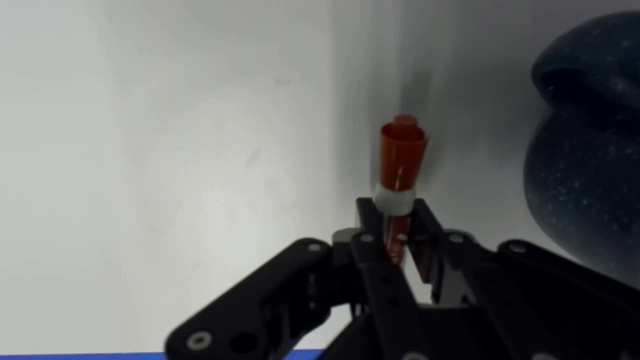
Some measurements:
The red marker seen at (401, 159) sits thirteen centimetres from the camera.
The camera sees the speckled mug seen at (584, 195) at a depth of thirteen centimetres.
The 3D distance between the speckled mug seen at (584, 195) and the spot at pixel (13, 343) comes to thirty-two centimetres.
Looking through the camera, the spot at pixel (374, 250) is about twelve centimetres away.
The camera depth at the spot at pixel (361, 247) is twelve centimetres.
The camera depth at the spot at pixel (613, 62) is twelve centimetres.
From where the picture was taken, the spot at pixel (255, 118) is about nineteen centimetres away.
Of the spot at pixel (146, 45) and the spot at pixel (381, 341), the one with the larger depth is the spot at pixel (146, 45).
